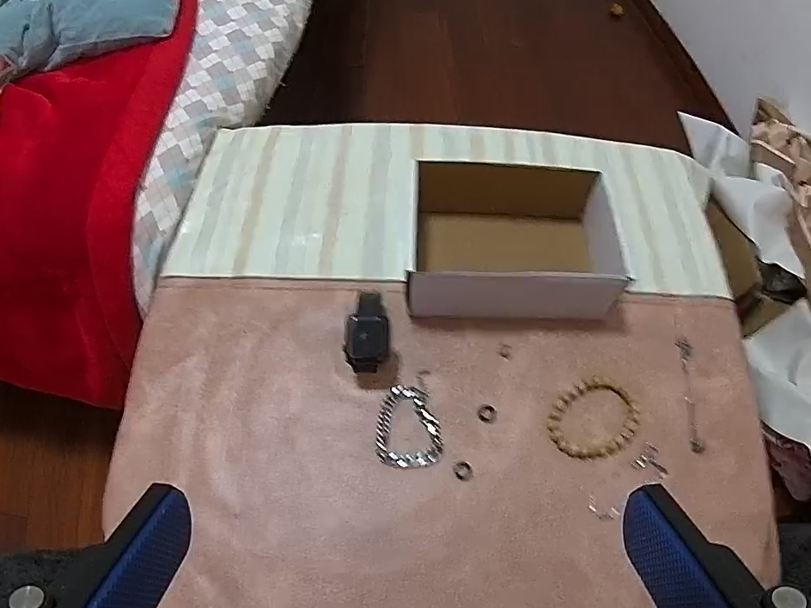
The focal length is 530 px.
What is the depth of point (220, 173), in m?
0.533
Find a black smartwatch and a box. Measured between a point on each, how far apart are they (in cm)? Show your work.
Black smartwatch: at (368, 326), depth ≈ 39.8 cm
Box: at (508, 241), depth ≈ 49.1 cm
Gap in the image plane ≈ 15.0 cm
Depth gap = 49.1 − 39.8 = 9.3 cm
Total distance = √(gap in the image plane² + depth gap²) = √(15.0² + 9.3²) = 17.6 cm
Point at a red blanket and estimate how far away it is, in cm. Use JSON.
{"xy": [6, 276], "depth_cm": 46.8}
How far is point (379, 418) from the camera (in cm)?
41.4
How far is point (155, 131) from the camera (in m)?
0.507
